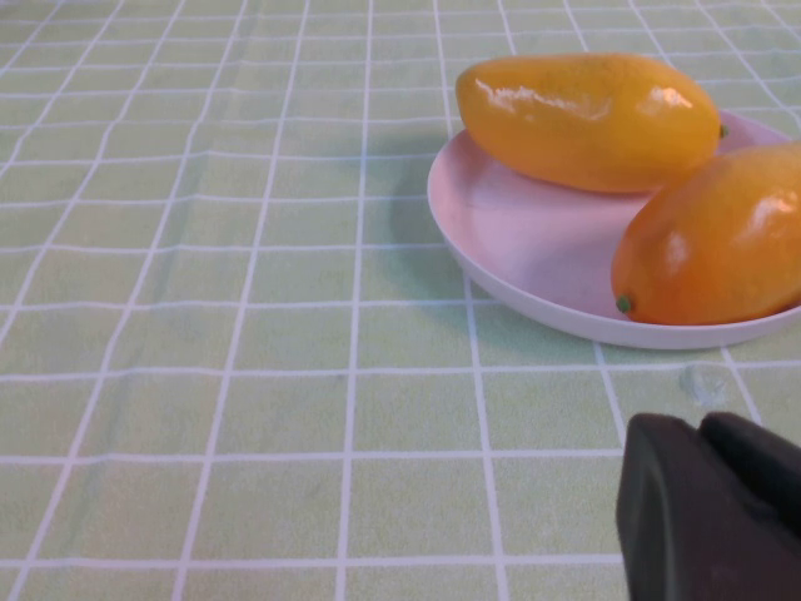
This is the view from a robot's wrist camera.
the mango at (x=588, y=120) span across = 6.2 centimetres.
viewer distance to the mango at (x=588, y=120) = 33.6 centimetres.
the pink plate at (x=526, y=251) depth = 34.3 centimetres.
